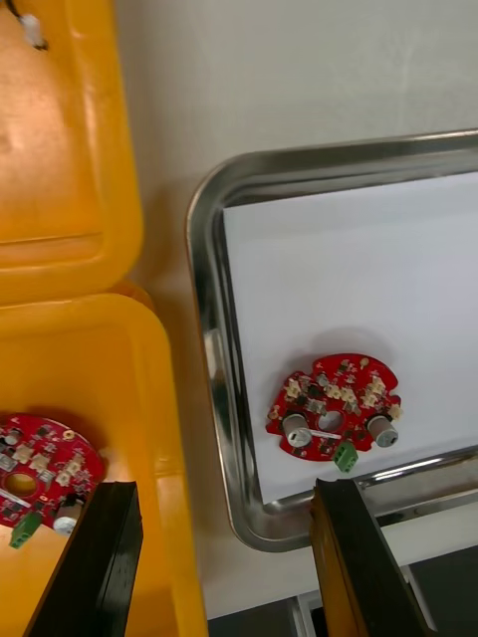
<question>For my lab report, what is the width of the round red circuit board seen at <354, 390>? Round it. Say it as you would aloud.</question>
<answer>nine centimetres</answer>
